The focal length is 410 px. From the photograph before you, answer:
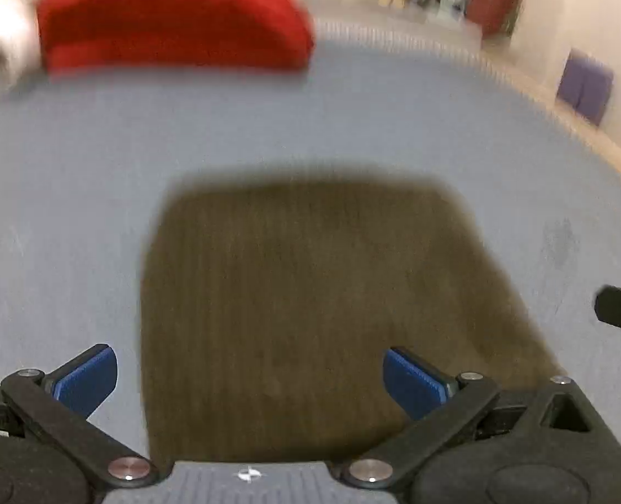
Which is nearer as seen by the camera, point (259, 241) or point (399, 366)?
point (399, 366)

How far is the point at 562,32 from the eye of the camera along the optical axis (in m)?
1.382

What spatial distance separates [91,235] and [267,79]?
0.541 m

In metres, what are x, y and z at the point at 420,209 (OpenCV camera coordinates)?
(0.104, -0.039, 0.382)

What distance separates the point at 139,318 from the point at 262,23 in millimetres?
692

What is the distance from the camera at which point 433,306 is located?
316 mm

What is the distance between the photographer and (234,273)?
0.282 m

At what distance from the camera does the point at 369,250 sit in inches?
13.35

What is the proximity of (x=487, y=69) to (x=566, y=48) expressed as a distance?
47.6 cm

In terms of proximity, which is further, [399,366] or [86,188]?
[86,188]

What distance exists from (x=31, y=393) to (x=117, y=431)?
189 mm

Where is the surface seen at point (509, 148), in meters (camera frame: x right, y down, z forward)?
(0.416, -0.209, 0.770)

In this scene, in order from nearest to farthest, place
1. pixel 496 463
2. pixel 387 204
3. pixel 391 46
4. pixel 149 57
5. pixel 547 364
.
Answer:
pixel 496 463
pixel 547 364
pixel 387 204
pixel 149 57
pixel 391 46

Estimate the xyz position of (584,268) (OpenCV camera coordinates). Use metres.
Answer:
(0.399, 0.023, 0.505)

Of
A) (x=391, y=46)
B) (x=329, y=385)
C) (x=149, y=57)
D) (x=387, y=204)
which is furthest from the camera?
(x=391, y=46)

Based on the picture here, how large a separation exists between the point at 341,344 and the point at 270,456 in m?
0.087

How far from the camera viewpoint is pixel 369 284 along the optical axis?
1.024ft

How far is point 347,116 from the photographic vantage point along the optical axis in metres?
0.700

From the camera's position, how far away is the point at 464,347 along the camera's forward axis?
0.958 feet

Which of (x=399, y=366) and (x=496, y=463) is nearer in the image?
(x=496, y=463)

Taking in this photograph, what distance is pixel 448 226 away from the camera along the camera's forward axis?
374mm

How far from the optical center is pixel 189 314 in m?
0.251

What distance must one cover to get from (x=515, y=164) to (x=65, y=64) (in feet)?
2.978
